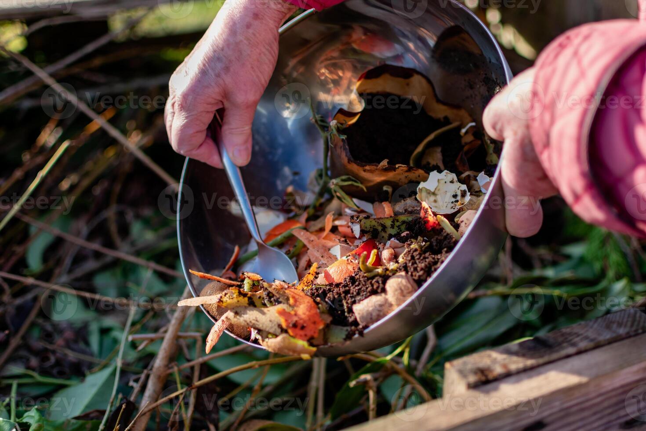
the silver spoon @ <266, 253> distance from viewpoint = 44.9 cm
